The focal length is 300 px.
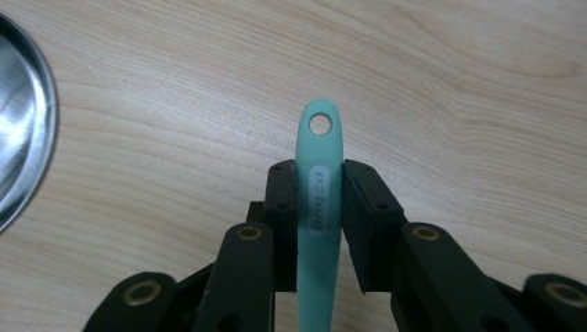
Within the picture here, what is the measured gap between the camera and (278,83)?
0.514 feet

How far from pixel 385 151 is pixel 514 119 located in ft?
0.22

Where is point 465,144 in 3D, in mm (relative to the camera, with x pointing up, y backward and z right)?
(11, -150, 87)

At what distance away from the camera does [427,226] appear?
0.07 m

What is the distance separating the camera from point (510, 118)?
0.495 ft

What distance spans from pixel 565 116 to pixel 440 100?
0.06 m

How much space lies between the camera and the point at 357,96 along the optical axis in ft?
0.51

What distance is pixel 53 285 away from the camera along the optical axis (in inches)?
5.83

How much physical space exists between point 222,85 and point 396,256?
0.12 metres

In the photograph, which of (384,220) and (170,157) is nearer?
(384,220)

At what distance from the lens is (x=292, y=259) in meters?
0.08

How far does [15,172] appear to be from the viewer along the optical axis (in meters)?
0.15

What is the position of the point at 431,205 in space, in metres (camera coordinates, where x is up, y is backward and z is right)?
(-0.020, -0.147, 0.068)

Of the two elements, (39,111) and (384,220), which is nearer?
(384,220)

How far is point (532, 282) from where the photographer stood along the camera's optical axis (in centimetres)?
5.7

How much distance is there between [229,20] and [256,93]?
0.145 feet

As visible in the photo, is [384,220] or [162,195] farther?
[162,195]

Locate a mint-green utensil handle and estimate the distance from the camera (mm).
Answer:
(319, 150), 99 mm
